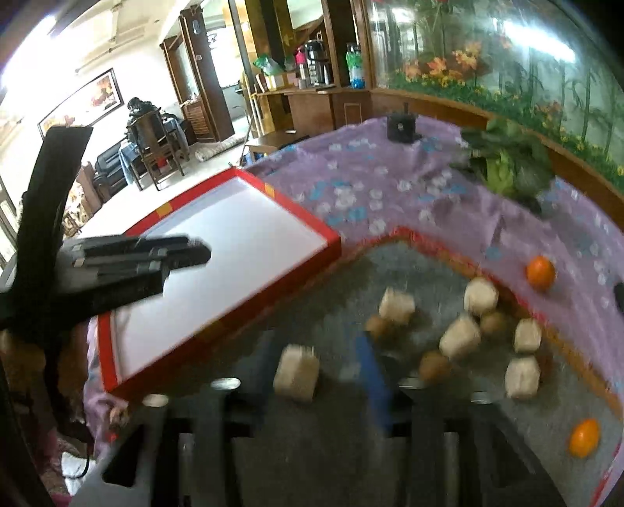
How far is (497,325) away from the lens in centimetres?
13.7

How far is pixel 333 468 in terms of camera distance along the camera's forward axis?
0.11 meters

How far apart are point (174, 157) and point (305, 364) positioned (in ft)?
11.09

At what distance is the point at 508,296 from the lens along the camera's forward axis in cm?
14.7

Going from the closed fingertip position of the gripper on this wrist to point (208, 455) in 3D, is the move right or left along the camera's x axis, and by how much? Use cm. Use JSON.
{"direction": "left", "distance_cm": 2.9}

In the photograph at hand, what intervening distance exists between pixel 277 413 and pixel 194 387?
0.231 ft

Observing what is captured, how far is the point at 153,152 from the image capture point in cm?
209.3

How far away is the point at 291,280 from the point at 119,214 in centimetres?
328.1

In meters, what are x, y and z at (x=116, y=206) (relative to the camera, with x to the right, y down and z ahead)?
(-2.809, -1.006, 2.437)

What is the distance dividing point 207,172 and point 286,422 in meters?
2.81

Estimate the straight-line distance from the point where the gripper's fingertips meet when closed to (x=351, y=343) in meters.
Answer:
0.05

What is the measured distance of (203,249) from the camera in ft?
0.58

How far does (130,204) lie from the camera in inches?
90.76

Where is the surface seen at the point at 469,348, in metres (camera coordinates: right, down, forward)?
(0.108, 0.049, 0.137)

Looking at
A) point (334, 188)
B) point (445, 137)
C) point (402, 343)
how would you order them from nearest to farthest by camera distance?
point (402, 343) → point (334, 188) → point (445, 137)

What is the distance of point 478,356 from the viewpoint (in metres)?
0.14

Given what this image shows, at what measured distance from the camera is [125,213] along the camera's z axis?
2188 mm

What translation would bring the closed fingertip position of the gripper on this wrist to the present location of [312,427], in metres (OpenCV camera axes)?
(-0.002, 0.060, 0.005)

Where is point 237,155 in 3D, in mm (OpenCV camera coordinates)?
(-925, -1464, 2508)

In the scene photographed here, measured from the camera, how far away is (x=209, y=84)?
7.705ft

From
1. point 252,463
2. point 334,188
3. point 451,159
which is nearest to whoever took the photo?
point 252,463

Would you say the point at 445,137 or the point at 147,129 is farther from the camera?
the point at 147,129

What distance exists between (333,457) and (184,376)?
12.9cm

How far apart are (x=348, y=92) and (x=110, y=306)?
60.14 inches

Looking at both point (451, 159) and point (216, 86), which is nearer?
point (451, 159)

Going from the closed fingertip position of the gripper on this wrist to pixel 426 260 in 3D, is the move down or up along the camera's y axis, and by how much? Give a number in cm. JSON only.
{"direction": "up", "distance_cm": 5.2}
